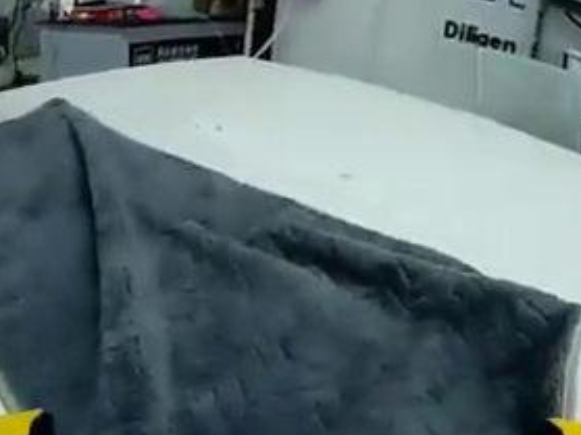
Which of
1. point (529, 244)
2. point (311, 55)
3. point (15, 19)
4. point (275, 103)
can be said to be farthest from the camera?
point (15, 19)

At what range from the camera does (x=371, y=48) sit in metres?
2.58

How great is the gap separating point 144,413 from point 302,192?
0.951ft

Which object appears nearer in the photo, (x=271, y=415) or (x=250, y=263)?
(x=271, y=415)

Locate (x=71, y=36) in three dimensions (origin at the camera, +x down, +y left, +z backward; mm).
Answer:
(-1115, 1362, -2308)

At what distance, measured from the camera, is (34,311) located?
23.6 centimetres

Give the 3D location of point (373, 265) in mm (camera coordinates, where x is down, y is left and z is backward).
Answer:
(33, -57, -298)

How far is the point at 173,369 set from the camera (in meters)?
0.22

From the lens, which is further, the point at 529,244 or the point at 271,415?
the point at 529,244

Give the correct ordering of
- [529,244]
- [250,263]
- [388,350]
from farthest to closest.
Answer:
1. [529,244]
2. [250,263]
3. [388,350]

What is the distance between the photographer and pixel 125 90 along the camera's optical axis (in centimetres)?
76.2

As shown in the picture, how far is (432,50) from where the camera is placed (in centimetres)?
237.5

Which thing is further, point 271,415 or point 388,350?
point 388,350

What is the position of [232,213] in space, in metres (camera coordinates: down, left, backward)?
(-0.003, 0.047, -0.350)

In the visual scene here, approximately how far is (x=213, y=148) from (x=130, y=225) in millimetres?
235

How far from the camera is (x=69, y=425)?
17.7 cm

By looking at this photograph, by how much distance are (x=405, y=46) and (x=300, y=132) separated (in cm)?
215.9

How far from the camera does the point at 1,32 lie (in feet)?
11.56

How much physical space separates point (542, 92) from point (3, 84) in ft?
14.56

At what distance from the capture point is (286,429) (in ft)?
0.64

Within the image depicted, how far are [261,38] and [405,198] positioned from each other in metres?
2.63

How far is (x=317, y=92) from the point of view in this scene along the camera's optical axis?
875 millimetres

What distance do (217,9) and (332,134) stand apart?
2.41m
